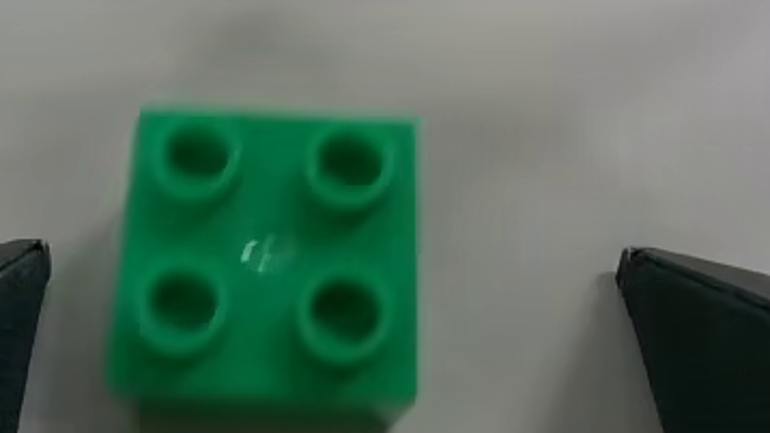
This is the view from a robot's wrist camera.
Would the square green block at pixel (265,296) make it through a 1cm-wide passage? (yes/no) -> No.
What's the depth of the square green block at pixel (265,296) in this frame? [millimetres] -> Around 91mm.
